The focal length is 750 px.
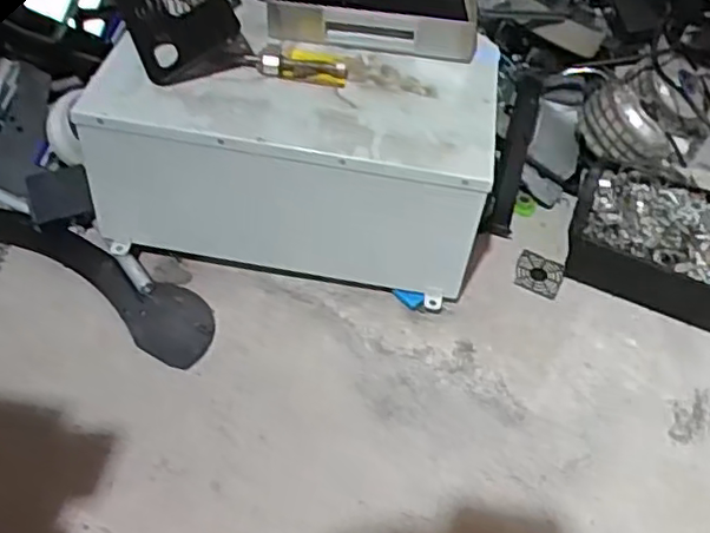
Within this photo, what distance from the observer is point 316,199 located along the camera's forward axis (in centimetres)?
82.0

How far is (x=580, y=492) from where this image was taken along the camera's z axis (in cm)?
75.9

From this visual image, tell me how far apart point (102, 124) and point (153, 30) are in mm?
151

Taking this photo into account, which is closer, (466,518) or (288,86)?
(466,518)

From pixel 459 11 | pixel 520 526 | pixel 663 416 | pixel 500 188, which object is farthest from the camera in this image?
pixel 500 188

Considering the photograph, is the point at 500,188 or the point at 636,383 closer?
the point at 636,383

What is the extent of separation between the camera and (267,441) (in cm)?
78.9

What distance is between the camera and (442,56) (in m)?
0.89

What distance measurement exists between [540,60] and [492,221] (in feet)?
0.98

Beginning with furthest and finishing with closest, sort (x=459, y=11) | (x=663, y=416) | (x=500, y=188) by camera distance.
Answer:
(x=500, y=188), (x=459, y=11), (x=663, y=416)

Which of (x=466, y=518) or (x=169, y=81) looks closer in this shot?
(x=466, y=518)

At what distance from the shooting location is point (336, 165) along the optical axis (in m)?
0.77

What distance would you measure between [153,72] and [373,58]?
0.25 m

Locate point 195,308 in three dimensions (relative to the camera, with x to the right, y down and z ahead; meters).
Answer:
(-0.193, 0.051, 0.907)

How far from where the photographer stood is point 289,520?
28.47 inches

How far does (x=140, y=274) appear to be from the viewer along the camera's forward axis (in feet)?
3.04

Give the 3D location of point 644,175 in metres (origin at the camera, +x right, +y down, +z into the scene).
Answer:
(0.377, -0.119, 0.978)

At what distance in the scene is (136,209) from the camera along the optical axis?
89.9cm

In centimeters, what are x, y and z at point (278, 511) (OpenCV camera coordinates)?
(-7.4, 23.8, 73.0)

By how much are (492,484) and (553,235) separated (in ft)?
1.21

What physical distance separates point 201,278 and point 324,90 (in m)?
0.28

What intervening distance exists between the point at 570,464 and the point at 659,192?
389mm

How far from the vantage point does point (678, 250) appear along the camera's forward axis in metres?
0.89
